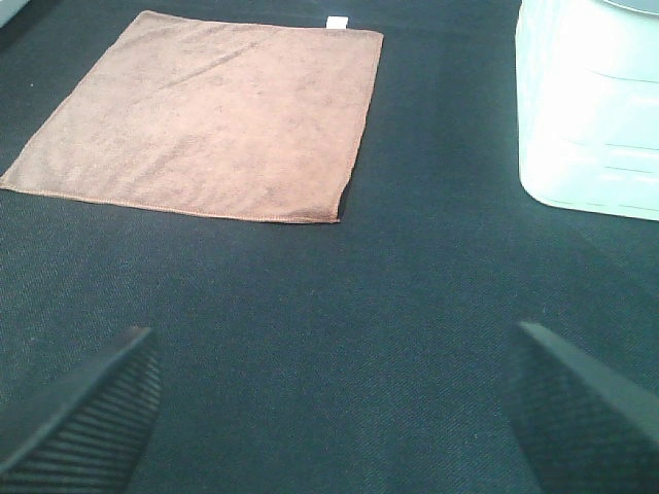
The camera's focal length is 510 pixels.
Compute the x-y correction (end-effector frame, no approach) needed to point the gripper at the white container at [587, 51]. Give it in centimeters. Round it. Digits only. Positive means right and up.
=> 18, 6
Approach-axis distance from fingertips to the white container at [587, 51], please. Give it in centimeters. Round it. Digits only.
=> 26
